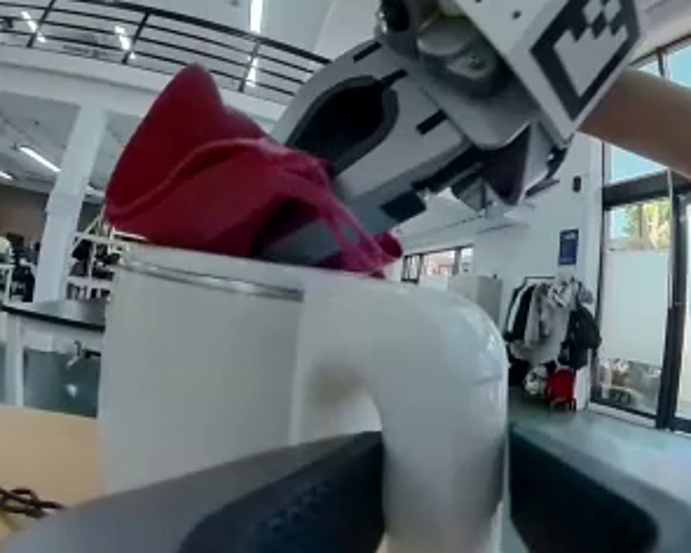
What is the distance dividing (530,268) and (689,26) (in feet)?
9.24

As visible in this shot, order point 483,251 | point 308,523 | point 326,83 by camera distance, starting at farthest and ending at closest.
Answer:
point 483,251 → point 326,83 → point 308,523

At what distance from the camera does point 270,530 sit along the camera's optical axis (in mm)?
58

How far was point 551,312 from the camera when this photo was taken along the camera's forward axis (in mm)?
2337

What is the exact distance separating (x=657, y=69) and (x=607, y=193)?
136.0cm

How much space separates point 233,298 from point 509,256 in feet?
13.14

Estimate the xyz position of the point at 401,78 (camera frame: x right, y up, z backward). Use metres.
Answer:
(0.021, 0.085, -0.138)

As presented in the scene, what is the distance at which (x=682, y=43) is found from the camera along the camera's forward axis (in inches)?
71.70

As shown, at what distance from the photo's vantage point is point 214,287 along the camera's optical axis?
11.5 centimetres

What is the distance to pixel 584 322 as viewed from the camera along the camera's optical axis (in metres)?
2.24

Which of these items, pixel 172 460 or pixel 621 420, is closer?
pixel 172 460

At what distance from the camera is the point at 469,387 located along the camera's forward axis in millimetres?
79

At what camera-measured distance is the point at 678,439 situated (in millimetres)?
1714

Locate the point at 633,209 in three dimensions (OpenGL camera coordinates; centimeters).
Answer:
(256.7, 60.1, -247.2)

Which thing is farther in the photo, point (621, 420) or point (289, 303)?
point (621, 420)

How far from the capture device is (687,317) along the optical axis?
1.98 m

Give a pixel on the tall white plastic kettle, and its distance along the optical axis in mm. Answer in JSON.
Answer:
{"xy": [211, 385], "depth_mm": 115}

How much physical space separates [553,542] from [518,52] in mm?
132
